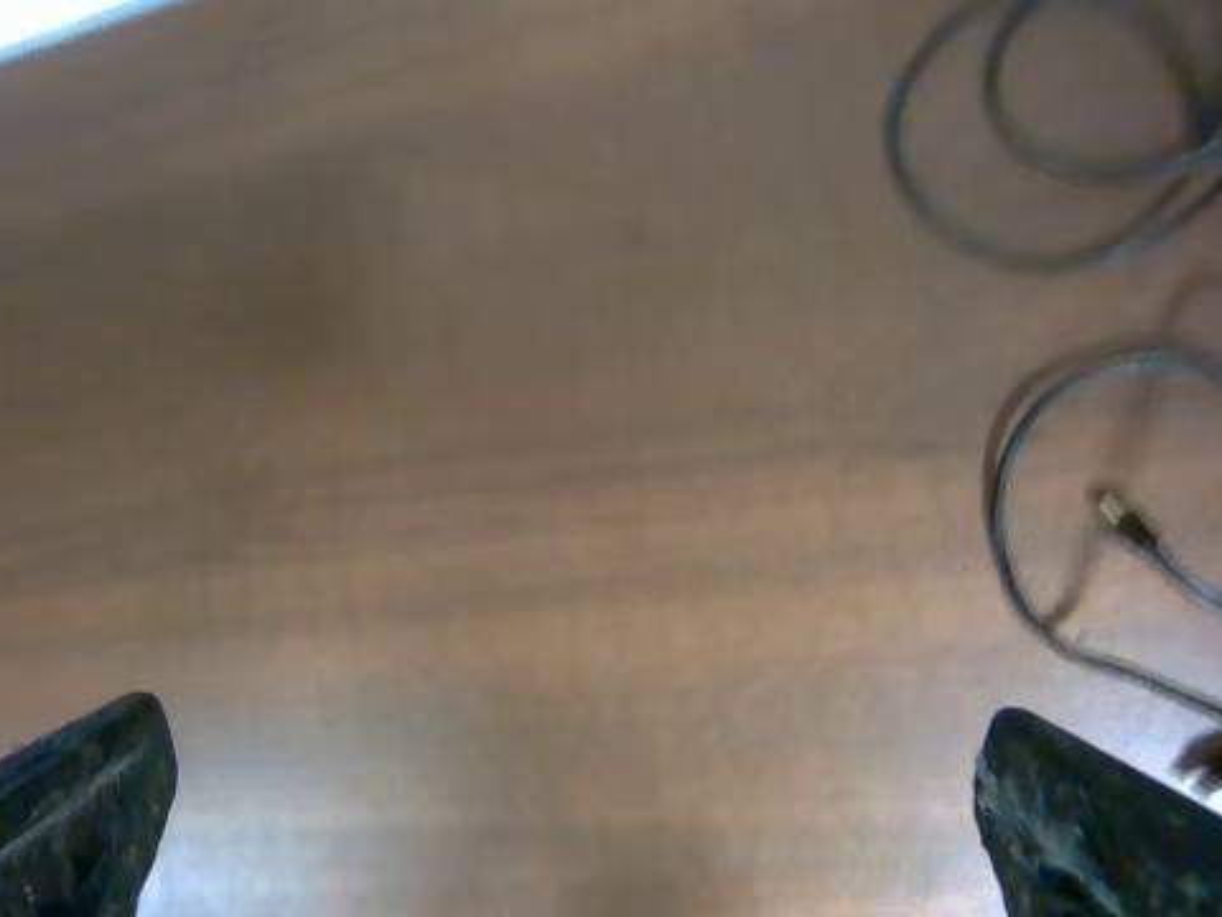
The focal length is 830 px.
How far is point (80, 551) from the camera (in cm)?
57.7
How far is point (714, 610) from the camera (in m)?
0.461
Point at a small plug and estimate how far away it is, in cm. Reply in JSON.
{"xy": [1126, 523], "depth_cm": 41.3}
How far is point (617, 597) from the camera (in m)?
0.476
